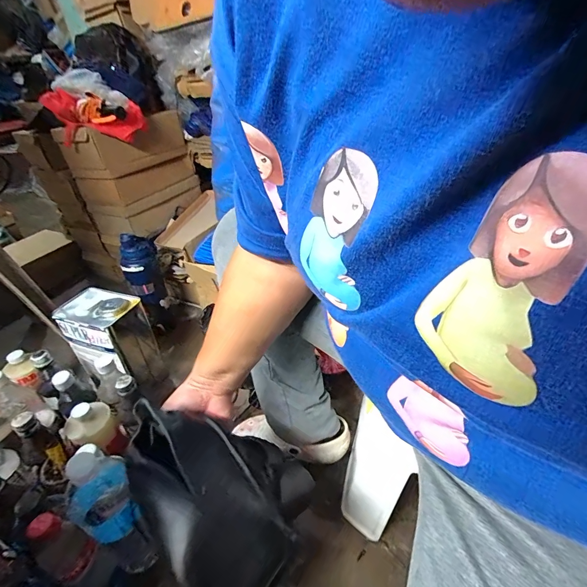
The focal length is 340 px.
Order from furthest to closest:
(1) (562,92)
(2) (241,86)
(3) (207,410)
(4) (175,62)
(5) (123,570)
(4) (175,62)
(5) (123,570)
(3) (207,410)
(2) (241,86)
(1) (562,92)

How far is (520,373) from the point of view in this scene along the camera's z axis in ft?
0.372

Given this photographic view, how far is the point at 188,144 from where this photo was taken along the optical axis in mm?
1139

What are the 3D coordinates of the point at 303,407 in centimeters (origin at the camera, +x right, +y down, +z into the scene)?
(1.7, 18.9, 55.9)

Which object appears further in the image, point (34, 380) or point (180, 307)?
point (180, 307)

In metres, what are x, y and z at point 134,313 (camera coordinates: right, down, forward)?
(-0.354, 0.044, 0.746)

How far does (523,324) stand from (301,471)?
18.18 inches

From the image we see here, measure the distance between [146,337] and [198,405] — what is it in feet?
1.450

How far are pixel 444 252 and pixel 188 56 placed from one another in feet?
3.542

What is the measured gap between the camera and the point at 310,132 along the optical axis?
0.178 m

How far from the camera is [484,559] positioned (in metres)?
0.181

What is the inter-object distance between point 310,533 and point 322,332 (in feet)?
1.155

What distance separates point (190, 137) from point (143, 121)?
0.726 ft

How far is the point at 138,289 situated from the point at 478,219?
0.884 meters

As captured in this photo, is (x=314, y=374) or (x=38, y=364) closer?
(x=314, y=374)

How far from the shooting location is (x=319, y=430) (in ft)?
1.869

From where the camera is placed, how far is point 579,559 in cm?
16.3

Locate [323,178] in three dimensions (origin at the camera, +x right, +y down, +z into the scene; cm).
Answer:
(1.6, -6.1, 17.8)

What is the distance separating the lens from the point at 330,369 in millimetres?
708

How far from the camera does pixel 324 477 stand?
0.596 m

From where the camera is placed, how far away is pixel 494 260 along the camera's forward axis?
0.396ft

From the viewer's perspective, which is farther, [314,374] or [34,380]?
[34,380]

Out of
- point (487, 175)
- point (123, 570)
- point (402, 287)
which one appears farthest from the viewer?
point (123, 570)
